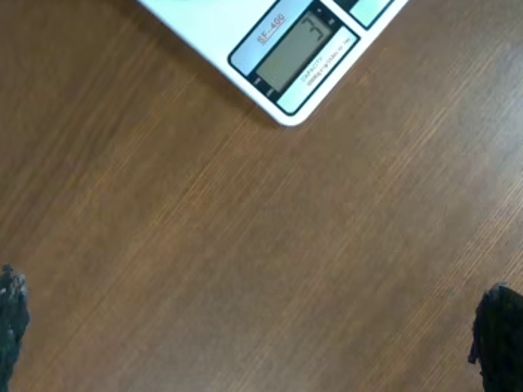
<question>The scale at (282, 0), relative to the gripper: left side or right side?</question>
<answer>right</answer>
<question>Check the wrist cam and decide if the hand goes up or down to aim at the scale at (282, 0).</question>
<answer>up</answer>
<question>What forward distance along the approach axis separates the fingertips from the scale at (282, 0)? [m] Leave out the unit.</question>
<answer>0.239</answer>
